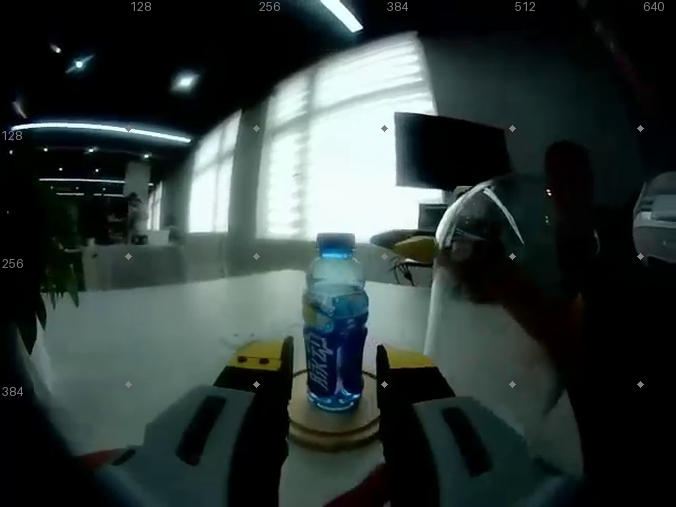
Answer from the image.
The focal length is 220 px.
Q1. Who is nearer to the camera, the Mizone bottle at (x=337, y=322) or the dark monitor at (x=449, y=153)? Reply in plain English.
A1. The Mizone bottle.

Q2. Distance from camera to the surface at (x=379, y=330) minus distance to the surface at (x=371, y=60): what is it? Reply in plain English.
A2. -97.9 centimetres, approximately.

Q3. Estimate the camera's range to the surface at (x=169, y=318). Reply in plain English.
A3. Depth: 43.2 centimetres.

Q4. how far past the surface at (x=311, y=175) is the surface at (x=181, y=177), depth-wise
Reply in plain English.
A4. The surface at (x=181, y=177) is 160.7 centimetres farther back.

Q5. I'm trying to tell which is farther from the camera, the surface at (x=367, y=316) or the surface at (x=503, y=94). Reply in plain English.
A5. Looks like the surface at (x=503, y=94).

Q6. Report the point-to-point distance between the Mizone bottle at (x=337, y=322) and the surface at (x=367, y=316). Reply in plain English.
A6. Somewhere around 3.7 centimetres.

